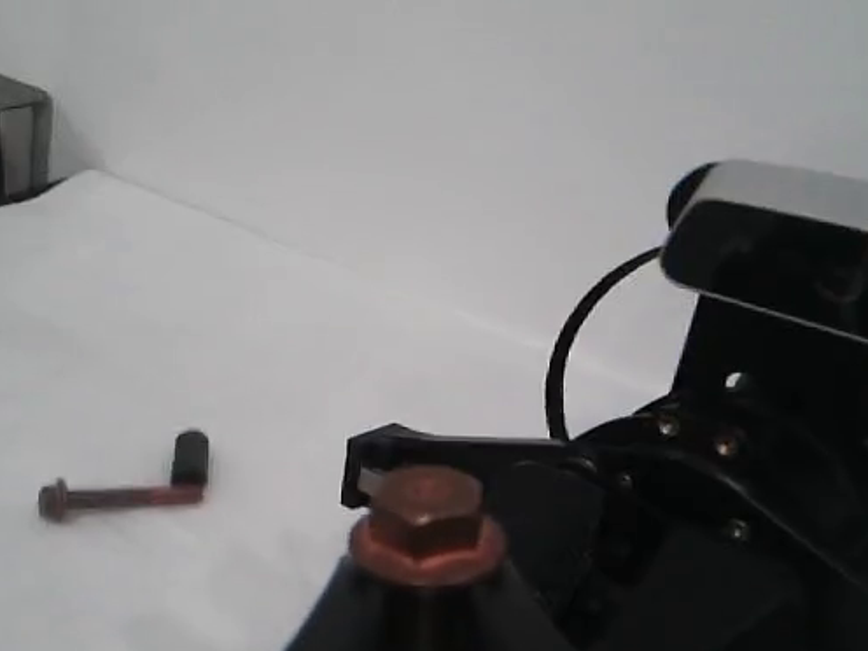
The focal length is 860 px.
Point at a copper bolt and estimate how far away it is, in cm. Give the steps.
Location: (426, 534)
Opposite edges: (356, 525), (497, 525)
Size in the image = 497 - 356 = 141 px
Actual size ≈ 1.9 cm
Depth = focal length * actual size / size in the image = 860 * 1.9 / 141 = 11.6 cm
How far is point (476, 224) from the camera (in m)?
0.70
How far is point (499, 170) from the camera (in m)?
0.67
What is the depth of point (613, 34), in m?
0.61
